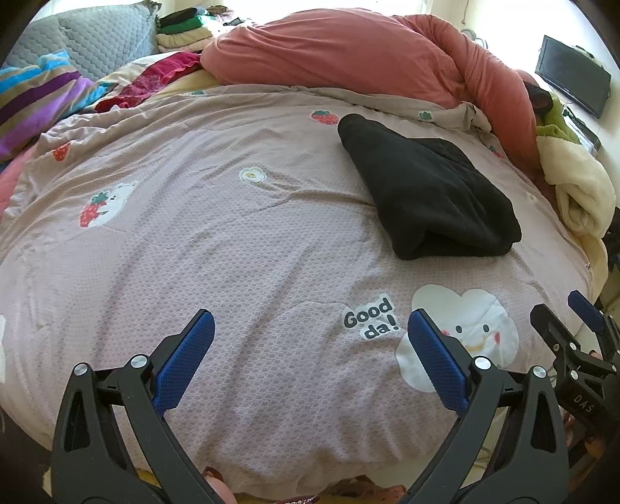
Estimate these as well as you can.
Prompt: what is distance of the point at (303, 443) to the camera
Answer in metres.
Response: around 0.110 metres

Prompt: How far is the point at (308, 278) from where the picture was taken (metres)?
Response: around 0.192 metres

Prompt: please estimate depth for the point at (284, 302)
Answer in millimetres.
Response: around 174 millimetres

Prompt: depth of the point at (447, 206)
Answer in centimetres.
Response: around 20.1 centimetres

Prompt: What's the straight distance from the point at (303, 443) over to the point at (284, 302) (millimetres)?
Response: around 103 millimetres

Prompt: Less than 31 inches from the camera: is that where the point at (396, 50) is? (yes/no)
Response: yes

